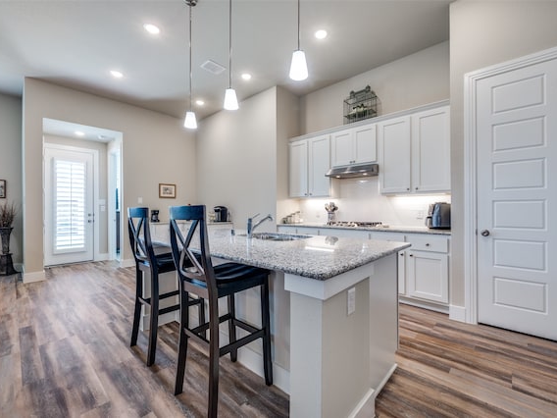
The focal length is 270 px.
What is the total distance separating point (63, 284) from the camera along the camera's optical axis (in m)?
4.15

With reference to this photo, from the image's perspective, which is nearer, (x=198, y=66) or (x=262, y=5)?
(x=262, y=5)

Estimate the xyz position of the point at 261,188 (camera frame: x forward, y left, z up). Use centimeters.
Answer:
(474, 30, 36)

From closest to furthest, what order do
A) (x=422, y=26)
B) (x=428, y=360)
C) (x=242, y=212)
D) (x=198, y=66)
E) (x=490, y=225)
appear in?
(x=428, y=360)
(x=490, y=225)
(x=422, y=26)
(x=198, y=66)
(x=242, y=212)

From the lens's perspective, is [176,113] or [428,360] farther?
[176,113]

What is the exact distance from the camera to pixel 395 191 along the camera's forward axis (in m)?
3.46

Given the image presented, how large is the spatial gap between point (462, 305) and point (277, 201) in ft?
9.28

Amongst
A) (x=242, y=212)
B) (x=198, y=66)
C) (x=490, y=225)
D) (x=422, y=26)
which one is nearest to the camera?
(x=490, y=225)

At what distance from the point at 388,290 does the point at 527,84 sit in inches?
88.0

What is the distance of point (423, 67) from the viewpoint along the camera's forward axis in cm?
352

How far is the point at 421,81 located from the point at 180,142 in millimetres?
4786

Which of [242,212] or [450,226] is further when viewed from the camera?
[242,212]

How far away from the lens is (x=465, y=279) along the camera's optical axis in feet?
8.55

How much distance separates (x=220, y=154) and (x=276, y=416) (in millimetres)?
4867

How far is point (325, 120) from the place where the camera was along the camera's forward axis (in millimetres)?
4541

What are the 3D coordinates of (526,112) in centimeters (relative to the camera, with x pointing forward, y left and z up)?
(231, -218, 85)

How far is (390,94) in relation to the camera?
3813 mm

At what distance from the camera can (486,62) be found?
2513mm

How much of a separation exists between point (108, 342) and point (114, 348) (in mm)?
148

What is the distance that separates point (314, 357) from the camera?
1105mm

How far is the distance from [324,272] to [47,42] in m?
4.42

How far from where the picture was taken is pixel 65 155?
550cm

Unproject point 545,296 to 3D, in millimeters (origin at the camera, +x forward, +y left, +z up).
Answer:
(2226, -2266, -743)
